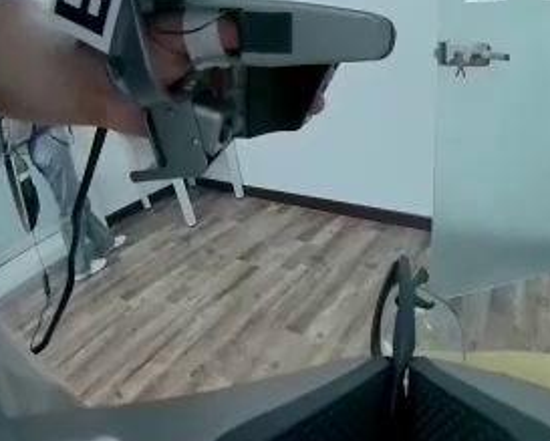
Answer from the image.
<question>Let me know the depth of the spot at pixel [464, 264]. Reply in plain English.</question>
<answer>Estimated at 1.13 m.</answer>
<question>Does the camera see the spot at pixel [246, 329] at a greater distance than the spot at pixel [337, 168]? Return a boolean.</question>
<answer>False</answer>
<question>How far is the spot at pixel [174, 357] from where the picture was taken? Reply in plain English.</question>
<answer>The spot at pixel [174, 357] sits about 1.36 m away.</answer>
<question>Check whether the distance from the camera to the spot at pixel [504, 315] exceeds 2 m. Return a boolean.</question>
<answer>False</answer>
